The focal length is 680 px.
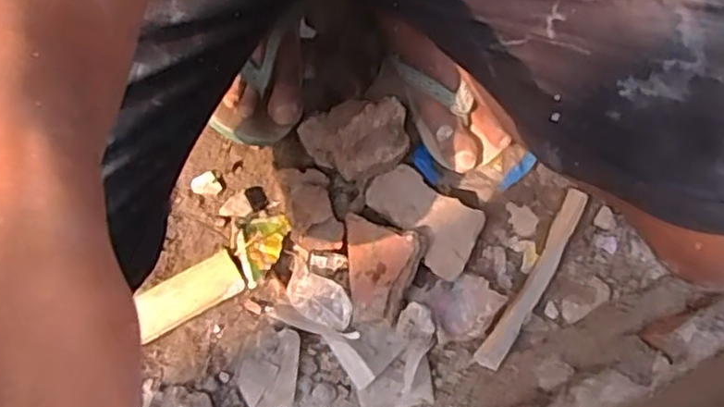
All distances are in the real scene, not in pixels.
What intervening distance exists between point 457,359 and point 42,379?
54.2 cm

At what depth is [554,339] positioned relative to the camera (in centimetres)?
63.0

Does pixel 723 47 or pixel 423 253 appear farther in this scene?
pixel 423 253

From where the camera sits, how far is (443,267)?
2.132ft

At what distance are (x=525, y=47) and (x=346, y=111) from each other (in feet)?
0.98

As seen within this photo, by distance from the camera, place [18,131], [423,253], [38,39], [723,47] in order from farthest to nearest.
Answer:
[423,253]
[723,47]
[38,39]
[18,131]

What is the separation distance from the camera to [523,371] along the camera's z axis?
612 mm

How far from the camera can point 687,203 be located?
32.3 cm

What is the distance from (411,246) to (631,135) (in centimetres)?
31.1

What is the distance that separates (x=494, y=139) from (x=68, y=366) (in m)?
0.58

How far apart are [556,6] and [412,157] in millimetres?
326

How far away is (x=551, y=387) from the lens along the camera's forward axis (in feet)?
1.95

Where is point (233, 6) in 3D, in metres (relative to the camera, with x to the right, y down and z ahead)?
(-0.076, -0.117, 0.393)

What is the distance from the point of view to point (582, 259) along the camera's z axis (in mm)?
671

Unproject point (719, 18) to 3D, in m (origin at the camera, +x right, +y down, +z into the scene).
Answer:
(0.169, -0.088, 0.334)

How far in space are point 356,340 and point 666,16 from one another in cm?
40.6

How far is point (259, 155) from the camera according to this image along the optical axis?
697 mm

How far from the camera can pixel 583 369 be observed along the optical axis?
1.958ft

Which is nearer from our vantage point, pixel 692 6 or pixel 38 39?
pixel 38 39

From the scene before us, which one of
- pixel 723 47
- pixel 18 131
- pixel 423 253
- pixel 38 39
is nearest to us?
pixel 18 131

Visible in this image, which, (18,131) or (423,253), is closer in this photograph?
(18,131)

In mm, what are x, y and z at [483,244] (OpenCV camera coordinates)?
(114, 38, 668)

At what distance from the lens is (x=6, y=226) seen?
0.14 m
